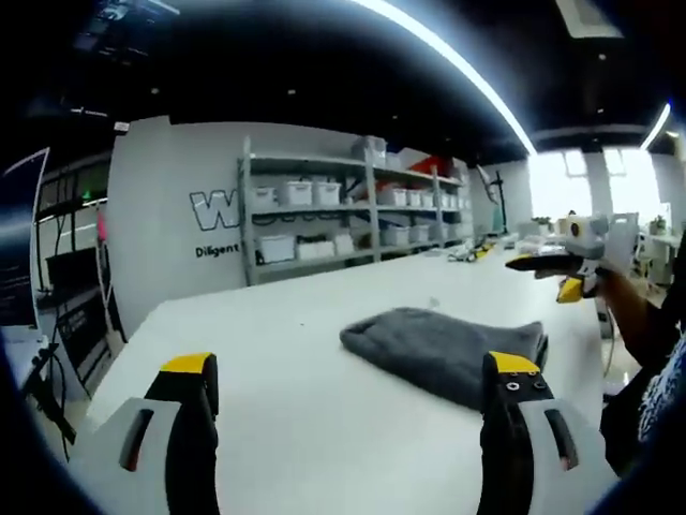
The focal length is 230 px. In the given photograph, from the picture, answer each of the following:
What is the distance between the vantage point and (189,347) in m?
0.38

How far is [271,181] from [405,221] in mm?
2487

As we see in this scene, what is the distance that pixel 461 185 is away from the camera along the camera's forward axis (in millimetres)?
4165

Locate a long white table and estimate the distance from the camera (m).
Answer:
[312,354], 0.375 m

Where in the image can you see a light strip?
(459,61)

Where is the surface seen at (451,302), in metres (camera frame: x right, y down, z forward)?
(0.284, 0.123, 0.562)

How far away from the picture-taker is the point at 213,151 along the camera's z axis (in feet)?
7.25

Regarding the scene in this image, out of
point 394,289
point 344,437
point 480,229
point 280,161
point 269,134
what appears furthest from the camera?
point 480,229

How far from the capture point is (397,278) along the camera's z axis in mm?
918

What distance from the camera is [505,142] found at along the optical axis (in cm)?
355.7

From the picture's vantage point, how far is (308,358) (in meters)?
0.36

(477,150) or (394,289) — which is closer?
(394,289)

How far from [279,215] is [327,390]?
8.860 ft

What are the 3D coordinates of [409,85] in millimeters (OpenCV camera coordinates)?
(800, -2166, 2205)

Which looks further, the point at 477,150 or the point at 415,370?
the point at 477,150

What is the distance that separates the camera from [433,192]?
3.65 meters

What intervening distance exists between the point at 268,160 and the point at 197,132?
1162mm

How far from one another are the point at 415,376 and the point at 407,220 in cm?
403.8

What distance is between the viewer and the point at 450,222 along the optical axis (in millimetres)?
4477
